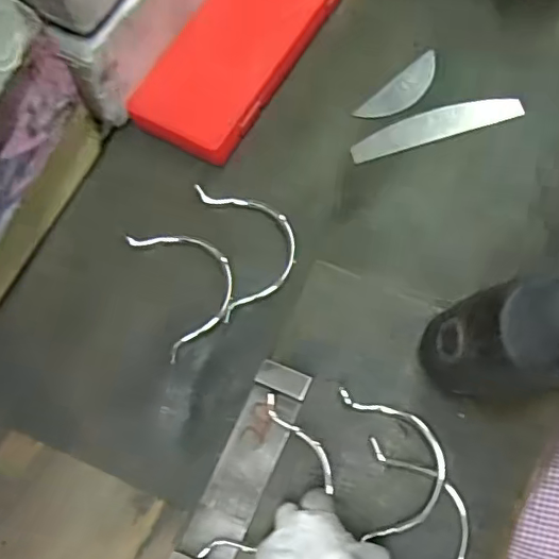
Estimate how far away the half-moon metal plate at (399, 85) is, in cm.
53.9
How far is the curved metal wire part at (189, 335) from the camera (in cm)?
48.5
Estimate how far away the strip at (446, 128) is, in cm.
52.9
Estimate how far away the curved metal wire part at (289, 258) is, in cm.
49.7
